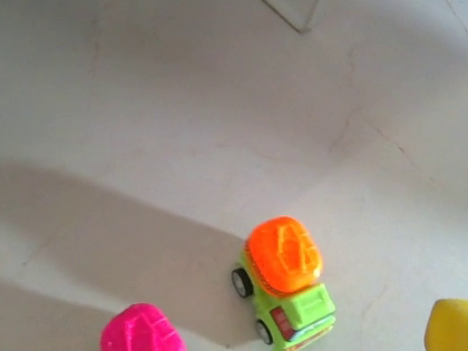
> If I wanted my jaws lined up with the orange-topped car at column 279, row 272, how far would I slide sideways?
Right 2.9 centimetres.
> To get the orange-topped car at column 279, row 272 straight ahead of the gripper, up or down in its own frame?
Down.
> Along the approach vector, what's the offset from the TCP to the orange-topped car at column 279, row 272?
6.4 centimetres.
